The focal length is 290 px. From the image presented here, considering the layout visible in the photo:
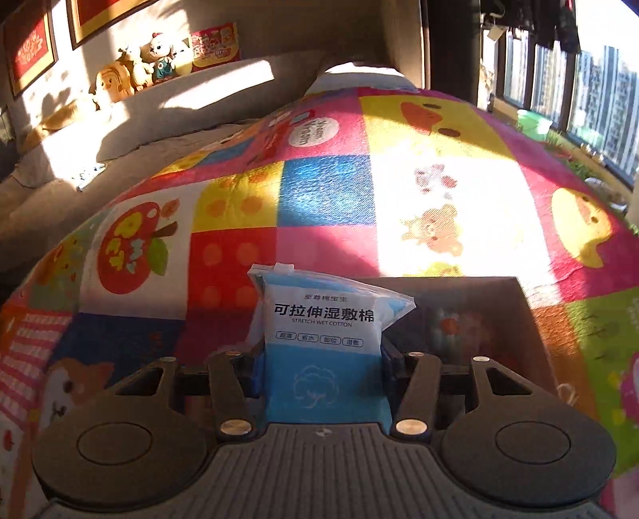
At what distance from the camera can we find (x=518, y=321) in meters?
0.18

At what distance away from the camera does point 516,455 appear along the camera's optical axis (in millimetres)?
41

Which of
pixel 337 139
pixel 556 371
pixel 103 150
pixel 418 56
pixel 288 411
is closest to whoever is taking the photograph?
pixel 288 411

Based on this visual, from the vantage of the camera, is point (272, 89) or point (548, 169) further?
point (272, 89)

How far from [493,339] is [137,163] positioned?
1212 millimetres

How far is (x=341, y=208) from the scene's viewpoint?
0.956 ft

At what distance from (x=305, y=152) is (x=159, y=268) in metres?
0.22

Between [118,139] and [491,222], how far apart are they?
5.250 ft

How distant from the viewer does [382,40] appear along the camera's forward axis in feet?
2.87

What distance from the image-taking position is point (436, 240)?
0.28 metres

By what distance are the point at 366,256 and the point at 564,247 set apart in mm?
238

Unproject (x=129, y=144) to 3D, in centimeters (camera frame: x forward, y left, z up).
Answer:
(114.7, 95.9, 61.3)

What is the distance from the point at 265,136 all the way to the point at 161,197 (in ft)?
0.69

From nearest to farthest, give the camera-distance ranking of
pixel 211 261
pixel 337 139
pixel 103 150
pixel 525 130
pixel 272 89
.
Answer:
1. pixel 211 261
2. pixel 337 139
3. pixel 272 89
4. pixel 103 150
5. pixel 525 130

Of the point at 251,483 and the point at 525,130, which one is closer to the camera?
the point at 251,483

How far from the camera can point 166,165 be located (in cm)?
84.4

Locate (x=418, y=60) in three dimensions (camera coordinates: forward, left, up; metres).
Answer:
(0.708, -0.286, 0.629)

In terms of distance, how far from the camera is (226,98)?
3.432 feet

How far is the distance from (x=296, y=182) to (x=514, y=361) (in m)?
0.27

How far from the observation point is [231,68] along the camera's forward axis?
3.242 ft

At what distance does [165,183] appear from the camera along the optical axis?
390 millimetres

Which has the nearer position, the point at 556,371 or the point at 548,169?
the point at 556,371

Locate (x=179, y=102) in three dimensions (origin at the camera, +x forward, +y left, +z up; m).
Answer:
(1.052, 0.635, 0.732)
